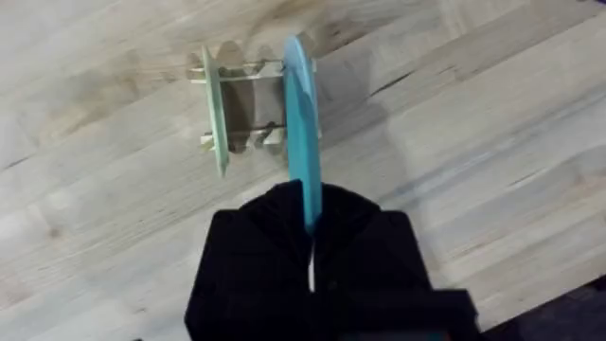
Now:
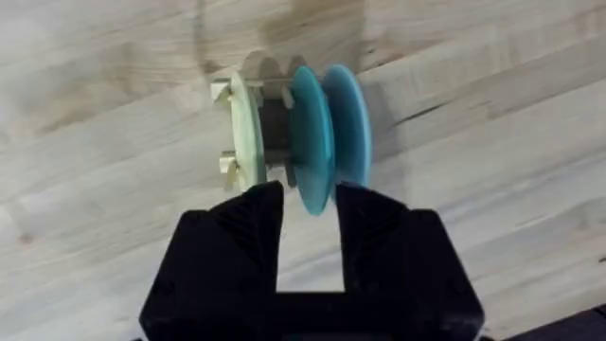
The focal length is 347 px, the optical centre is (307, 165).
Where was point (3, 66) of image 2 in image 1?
[35, 80]
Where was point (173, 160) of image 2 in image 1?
[176, 148]
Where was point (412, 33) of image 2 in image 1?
[371, 12]
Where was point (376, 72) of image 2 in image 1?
[344, 50]
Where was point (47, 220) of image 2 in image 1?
[72, 214]
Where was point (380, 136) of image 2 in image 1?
[358, 108]
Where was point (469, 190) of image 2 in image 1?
[453, 153]
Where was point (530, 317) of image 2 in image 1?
[548, 285]
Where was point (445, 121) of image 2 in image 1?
[416, 88]
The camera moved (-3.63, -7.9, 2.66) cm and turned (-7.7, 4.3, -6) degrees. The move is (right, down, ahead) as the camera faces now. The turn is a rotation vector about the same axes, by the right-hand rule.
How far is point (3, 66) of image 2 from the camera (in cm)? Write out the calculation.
Match in image 1: (35, 80)
Lens distortion: small
Without the rotation = (35, 80) rotated by (7.7, -4.3, 6) degrees = (-11, -13)
Shift in y = -13 − 66 = -79 px
Pixels from centre = -13 − 165 = -178 px
Depth = (focal length × move down − pixels from centre × move ahead) ÷ shift = (347 × (-7.9) − (-178) × 2.66) ÷ (-79) = (-2741.3 − (-473.48)) ÷ (-79) = -2267.82 ÷ (-79) = 28.7 cm
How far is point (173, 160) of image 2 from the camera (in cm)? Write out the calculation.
Match in image 1: (176, 148)
Lens distortion: small
Without the rotation = (176, 148) rotated by (7.7, -4.3, 6) degrees = (148, 84)
Shift in y = 84 − 160 = -76 px
Pixels from centre = 84 − 165 = -81 px
Depth = (focal length × move down − pixels from centre × move ahead) ÷ shift = (347 × (-7.9) − (-81) × 2.66) ÷ (-76) = (-2741.3 − (-215.46)) ÷ (-76) = -2525.84 ÷ (-76) = 33.2 cm
